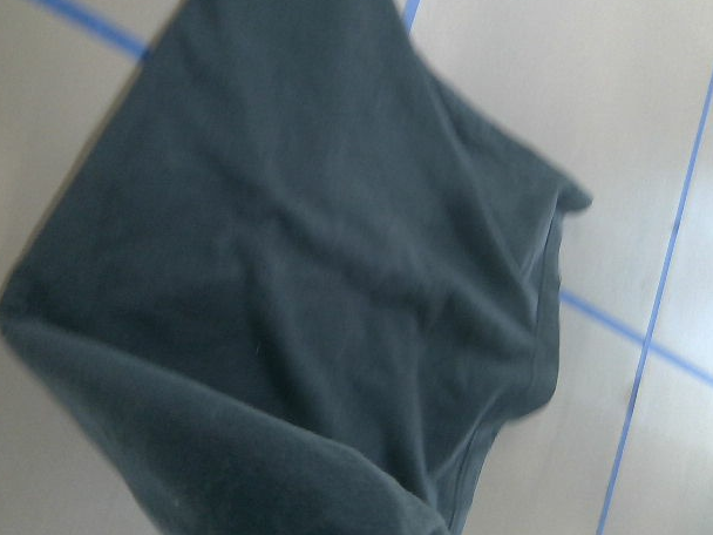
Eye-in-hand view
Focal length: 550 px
the spot at (541,227) depth (meters) = 0.447
camera range to the spot at (111,40) (meters) = 0.280
camera-to-spot at (72,275) distance (meters) = 0.270
